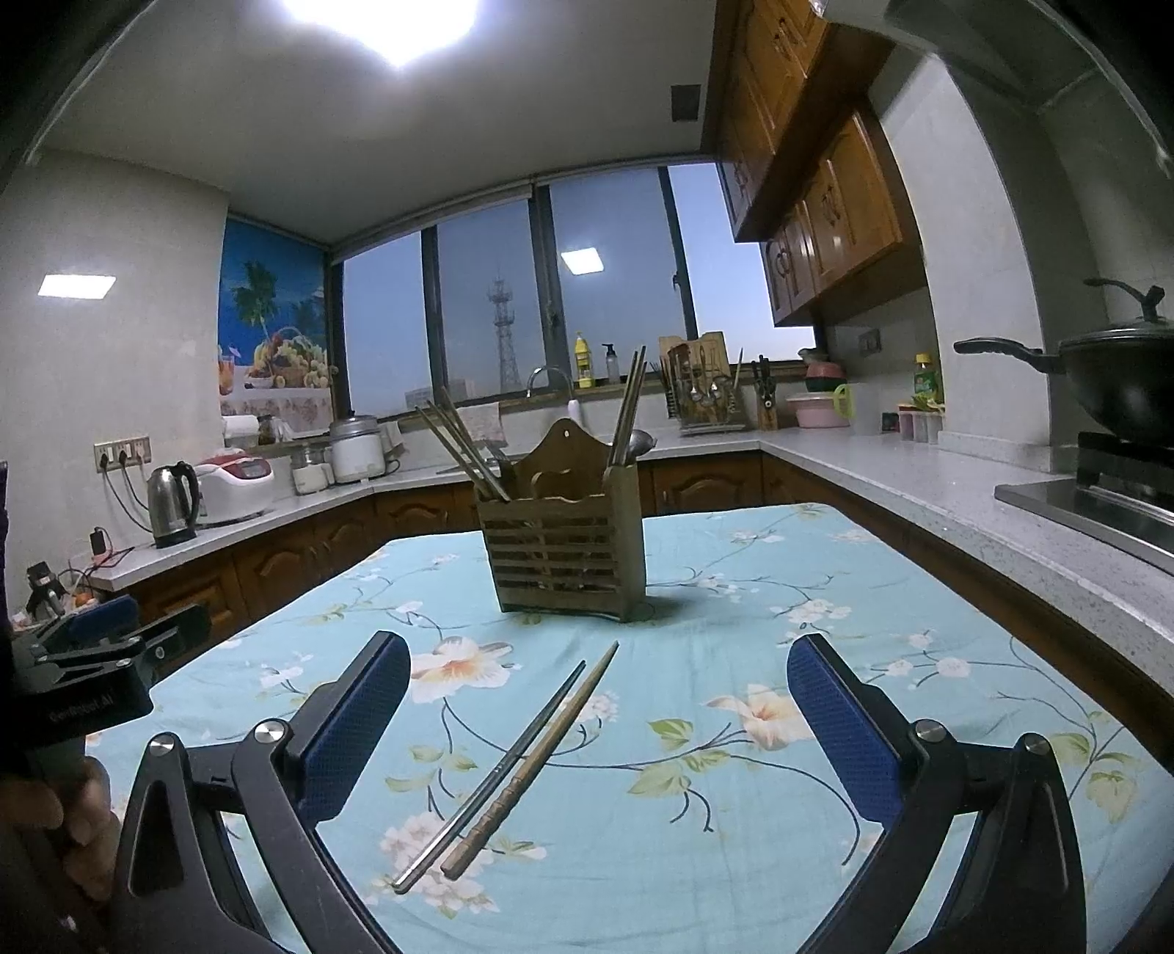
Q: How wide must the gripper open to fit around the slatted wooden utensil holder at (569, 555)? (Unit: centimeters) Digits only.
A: 15.7
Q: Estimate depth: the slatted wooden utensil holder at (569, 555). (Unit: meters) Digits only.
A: 0.411
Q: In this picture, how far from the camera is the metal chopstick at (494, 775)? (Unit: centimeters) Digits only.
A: 21.7
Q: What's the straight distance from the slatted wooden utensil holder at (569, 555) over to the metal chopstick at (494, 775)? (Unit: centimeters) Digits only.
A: 22.3
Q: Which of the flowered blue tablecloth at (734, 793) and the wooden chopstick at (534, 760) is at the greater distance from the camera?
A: wooden chopstick
